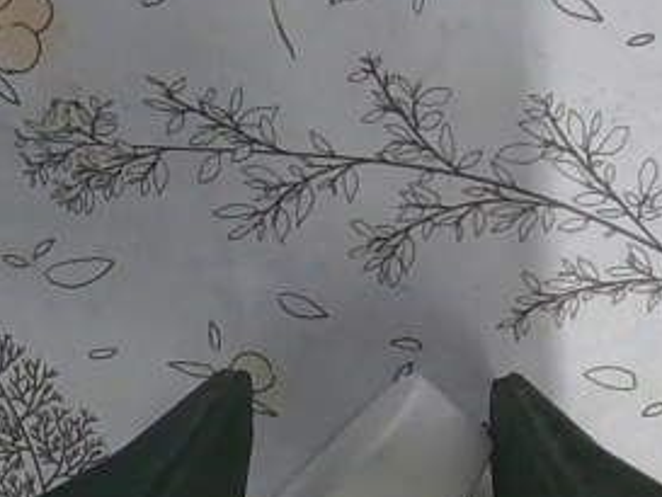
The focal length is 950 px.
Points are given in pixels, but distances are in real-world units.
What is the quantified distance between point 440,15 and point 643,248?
0.157 ft

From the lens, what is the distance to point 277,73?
0.14 meters

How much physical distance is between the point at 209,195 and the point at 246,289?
1.6cm

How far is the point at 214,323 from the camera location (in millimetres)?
154

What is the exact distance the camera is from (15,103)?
0.15 meters

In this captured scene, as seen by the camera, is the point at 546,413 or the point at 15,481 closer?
the point at 546,413

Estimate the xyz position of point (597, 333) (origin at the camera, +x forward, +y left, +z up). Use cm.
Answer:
(14.9, -4.3, -1.4)

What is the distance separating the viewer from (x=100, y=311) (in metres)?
0.15

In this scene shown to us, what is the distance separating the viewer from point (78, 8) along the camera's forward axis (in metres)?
0.14

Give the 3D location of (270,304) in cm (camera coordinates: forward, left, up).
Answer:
(15.2, 1.0, -0.9)

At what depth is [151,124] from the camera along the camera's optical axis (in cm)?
14.7

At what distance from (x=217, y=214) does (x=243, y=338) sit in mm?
21

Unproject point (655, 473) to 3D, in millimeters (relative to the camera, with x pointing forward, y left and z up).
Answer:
(154, -54, -38)

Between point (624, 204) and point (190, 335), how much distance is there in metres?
0.07

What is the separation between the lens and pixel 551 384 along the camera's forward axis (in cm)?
15.1

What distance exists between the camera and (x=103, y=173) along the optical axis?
150mm

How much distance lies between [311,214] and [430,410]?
3.6 centimetres

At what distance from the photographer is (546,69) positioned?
0.461 ft

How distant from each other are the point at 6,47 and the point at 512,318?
8.9cm

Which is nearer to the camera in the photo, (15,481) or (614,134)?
(614,134)

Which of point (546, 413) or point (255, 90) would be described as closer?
point (546, 413)
